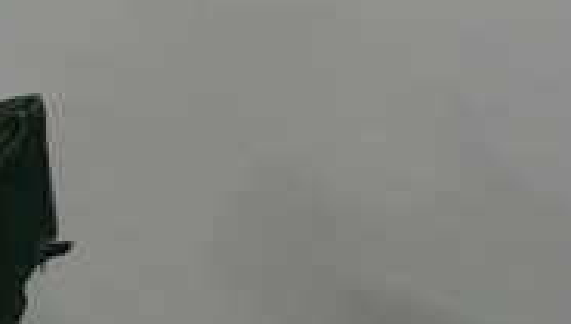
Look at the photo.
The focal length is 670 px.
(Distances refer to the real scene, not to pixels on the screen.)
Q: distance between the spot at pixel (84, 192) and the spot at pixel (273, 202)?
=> 1.6 in
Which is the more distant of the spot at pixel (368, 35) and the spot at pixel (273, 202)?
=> the spot at pixel (368, 35)
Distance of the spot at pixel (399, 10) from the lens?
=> 7.1 in
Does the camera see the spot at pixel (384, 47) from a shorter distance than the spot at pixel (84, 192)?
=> no
